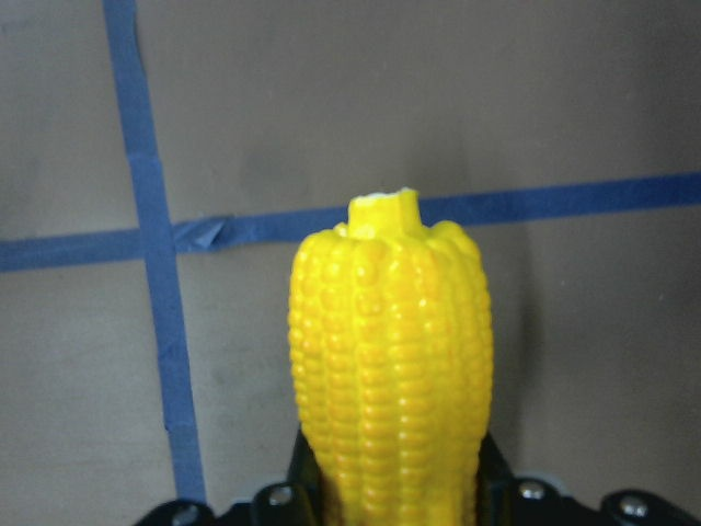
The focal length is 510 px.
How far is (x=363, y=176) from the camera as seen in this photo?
0.16 metres

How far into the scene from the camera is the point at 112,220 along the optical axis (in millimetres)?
162

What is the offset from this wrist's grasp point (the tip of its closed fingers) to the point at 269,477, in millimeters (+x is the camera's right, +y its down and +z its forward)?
(-40, 14, 12)

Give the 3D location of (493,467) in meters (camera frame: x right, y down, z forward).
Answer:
(0.035, 0.049, 0.124)

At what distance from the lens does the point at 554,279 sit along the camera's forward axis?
0.537 ft

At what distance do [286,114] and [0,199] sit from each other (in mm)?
96

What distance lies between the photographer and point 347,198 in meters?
0.16

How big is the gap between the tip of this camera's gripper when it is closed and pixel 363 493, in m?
0.05

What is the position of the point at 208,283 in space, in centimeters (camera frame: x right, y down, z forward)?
(-4.6, 0.6, 16.5)

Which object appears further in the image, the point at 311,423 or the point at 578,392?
the point at 578,392

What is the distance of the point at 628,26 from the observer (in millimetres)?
153

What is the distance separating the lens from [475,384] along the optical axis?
0.12 meters

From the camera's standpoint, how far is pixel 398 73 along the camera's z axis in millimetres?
156

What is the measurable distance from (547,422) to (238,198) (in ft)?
0.41

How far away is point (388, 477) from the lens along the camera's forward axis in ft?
0.37

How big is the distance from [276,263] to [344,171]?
3.6 cm

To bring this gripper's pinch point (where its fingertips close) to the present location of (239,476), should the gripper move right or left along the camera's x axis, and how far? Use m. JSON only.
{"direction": "left", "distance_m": 0.051}

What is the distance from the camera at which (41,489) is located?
0.573ft

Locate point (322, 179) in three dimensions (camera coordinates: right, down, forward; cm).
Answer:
(-0.9, -2.7, 16.0)

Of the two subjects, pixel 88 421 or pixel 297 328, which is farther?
pixel 88 421

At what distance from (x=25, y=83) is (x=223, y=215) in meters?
0.07

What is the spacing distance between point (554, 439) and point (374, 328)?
0.10m

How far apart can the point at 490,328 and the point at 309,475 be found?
5.6 centimetres

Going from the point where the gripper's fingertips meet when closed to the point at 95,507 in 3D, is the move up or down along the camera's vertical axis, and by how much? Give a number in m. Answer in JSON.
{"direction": "down", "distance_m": 0.026}

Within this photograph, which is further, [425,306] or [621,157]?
[621,157]
